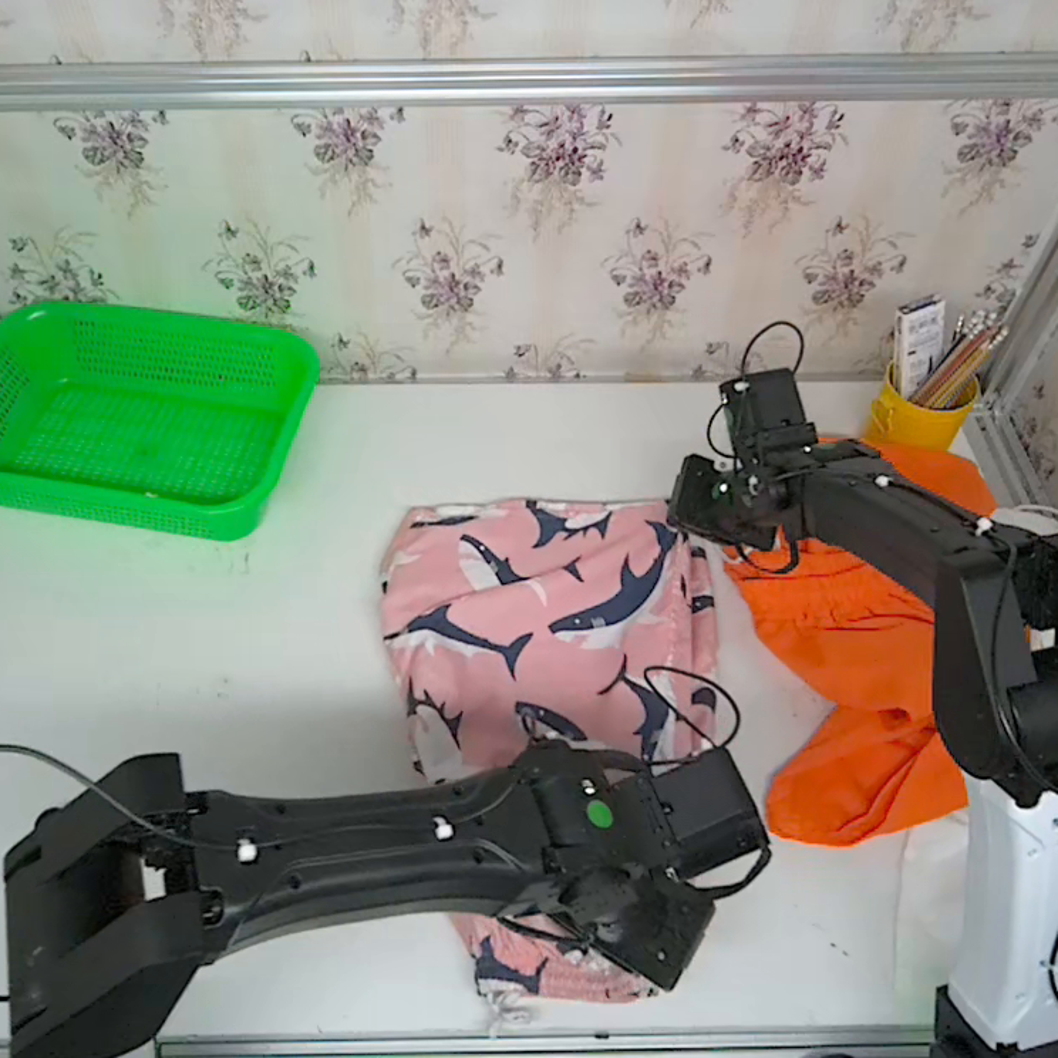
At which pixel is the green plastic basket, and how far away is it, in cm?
(151, 420), 118.7 cm
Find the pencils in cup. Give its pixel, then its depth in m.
(937, 360), 1.086 m
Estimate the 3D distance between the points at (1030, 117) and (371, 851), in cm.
97.4
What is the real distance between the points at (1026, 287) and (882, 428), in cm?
26.2
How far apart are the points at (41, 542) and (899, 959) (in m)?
0.890
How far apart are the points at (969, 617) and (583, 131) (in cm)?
66.3
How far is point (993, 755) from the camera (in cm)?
56.1
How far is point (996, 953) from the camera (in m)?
0.630
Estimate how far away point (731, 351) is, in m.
1.253
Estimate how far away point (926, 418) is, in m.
1.098
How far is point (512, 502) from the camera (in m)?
1.083
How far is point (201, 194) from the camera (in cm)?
109.3
